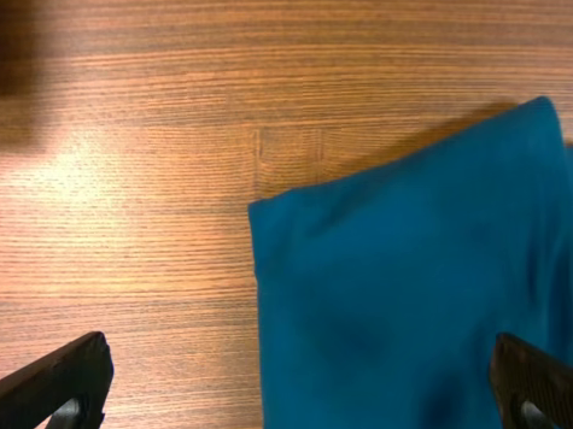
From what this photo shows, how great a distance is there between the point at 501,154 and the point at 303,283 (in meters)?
0.140

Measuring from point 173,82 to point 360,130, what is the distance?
112 mm

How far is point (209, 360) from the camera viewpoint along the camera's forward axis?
0.779 ft

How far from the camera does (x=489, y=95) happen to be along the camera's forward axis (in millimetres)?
234

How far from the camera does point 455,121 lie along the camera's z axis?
23.4 centimetres

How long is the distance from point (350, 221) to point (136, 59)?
0.500ft

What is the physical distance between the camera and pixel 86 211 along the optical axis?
229 millimetres

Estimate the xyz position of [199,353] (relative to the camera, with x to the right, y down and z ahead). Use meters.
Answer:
(-0.052, 0.084, 0.237)

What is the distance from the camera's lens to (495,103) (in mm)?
234

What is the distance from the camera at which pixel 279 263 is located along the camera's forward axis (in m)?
0.231

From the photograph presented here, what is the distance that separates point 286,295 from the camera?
0.761ft

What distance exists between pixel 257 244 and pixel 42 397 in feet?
0.531

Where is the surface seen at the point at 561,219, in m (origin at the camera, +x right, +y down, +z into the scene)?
(0.167, 0.003, 0.228)

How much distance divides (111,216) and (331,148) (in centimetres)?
13.4

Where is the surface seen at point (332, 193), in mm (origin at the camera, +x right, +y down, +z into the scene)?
(27, -12, 230)

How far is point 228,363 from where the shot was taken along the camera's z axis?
0.781ft

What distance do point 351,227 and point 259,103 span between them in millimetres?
90

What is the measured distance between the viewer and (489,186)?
0.746 ft
